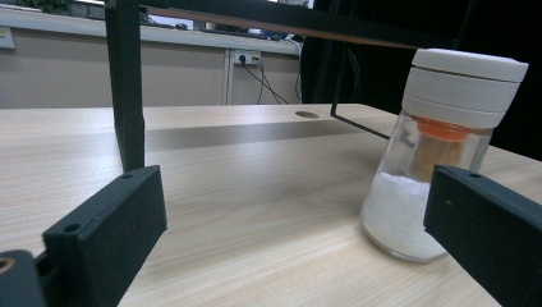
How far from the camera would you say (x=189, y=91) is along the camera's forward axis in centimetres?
139.0

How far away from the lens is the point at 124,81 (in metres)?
0.21

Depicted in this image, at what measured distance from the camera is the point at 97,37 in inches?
43.61

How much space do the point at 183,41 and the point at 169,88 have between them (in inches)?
9.02

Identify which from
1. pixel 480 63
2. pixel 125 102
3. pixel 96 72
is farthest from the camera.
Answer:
pixel 96 72

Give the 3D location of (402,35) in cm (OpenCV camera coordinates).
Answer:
(14.1, -12.8, 29.7)

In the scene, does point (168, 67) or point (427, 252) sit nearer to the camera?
point (427, 252)

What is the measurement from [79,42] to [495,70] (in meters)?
1.33

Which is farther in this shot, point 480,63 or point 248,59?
point 248,59

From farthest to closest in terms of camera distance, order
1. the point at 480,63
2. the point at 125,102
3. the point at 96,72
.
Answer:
1. the point at 96,72
2. the point at 125,102
3. the point at 480,63

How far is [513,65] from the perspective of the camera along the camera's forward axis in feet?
0.49

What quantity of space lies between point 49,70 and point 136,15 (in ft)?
3.85

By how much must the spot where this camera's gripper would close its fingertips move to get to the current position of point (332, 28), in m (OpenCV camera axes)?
(0.047, -0.122, 0.140)

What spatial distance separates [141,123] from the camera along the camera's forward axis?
21.9 cm

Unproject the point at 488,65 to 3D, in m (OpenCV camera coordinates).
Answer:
(0.119, -0.048, 0.151)

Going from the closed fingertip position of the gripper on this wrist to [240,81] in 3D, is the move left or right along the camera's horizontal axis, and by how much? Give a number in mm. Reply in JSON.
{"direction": "left", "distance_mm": 174}

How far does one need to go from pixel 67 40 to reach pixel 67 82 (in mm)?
161

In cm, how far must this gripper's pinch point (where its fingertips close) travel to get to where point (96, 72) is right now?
131.2

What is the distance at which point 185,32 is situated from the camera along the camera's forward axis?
128.3cm

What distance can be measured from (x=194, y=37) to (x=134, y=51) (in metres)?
1.20

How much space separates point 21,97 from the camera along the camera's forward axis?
3.429 ft

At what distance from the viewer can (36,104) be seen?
107.8 cm

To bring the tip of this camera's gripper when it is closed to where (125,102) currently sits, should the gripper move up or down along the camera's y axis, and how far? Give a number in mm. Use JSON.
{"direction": "up", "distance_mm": 47}

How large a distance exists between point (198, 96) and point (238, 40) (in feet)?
1.14

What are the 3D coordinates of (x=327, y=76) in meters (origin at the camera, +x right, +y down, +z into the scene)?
(0.218, -0.298, 1.059)

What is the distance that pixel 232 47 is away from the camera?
137.7 centimetres
